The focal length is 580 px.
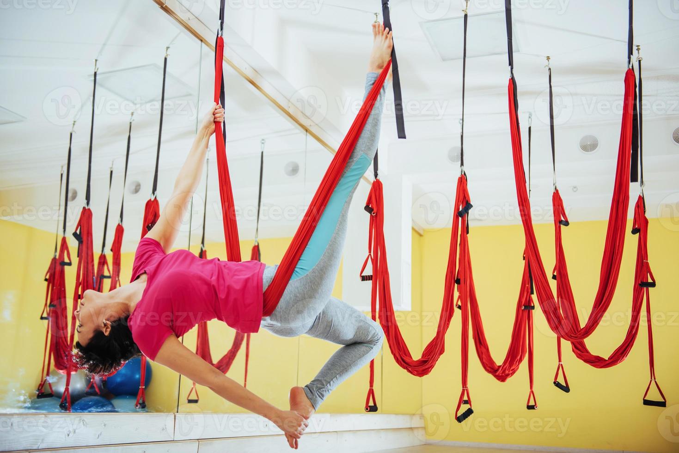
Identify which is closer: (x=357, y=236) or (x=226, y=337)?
(x=226, y=337)

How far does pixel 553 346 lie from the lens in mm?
6145

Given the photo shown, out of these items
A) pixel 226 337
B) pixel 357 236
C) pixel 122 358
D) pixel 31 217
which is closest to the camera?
pixel 122 358

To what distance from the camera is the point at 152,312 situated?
1.54 metres

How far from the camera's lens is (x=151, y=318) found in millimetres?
1534

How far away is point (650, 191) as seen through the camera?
5449mm

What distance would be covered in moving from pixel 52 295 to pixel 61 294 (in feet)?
0.15

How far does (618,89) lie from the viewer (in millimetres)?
4375

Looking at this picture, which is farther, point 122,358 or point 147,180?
point 147,180

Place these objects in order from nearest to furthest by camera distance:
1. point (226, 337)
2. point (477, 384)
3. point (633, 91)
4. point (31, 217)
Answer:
1. point (31, 217)
2. point (633, 91)
3. point (226, 337)
4. point (477, 384)

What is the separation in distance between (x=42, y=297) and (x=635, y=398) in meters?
5.60

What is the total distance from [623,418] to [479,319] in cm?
350

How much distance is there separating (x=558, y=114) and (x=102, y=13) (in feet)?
11.9

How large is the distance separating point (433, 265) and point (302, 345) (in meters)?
3.11

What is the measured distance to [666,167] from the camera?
4816 millimetres

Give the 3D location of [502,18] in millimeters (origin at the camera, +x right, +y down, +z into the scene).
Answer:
(998, -1274, 3523)

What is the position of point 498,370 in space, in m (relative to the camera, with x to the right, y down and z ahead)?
(0.97, 0.88, 3.52)

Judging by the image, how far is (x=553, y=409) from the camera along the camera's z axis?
5.99 metres

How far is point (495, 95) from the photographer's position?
455cm

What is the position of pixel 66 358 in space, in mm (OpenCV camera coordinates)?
(-1053, 509, 2221)

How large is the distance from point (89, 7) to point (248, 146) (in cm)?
143

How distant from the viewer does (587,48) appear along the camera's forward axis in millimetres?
3863

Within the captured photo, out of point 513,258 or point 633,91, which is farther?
point 513,258
